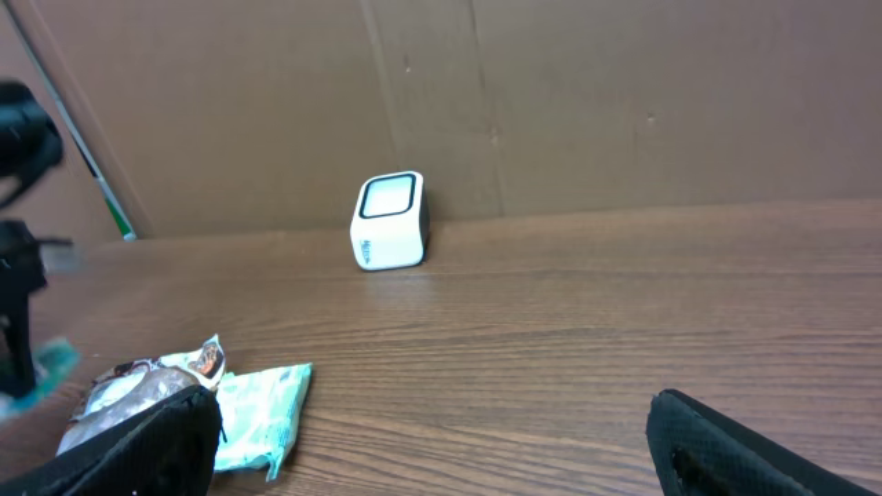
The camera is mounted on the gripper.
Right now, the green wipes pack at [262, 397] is 29 centimetres from the gripper tips.
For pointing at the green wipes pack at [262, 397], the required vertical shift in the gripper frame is down.
